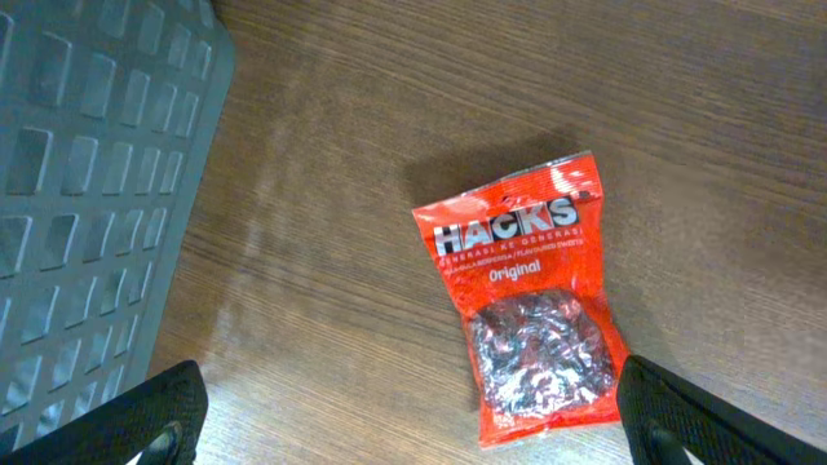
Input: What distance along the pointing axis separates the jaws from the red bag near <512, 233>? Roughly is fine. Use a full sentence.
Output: The axial distance from the jaws to the red bag near <512, 233> is 0.16 m.
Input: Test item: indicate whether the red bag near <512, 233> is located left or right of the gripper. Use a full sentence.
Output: To grasp the red bag near <512, 233>, the jaws have to slide right.
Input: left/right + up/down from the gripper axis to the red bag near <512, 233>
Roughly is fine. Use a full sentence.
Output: It's 0.06 m to the right and 0.04 m down in the gripper's frame.
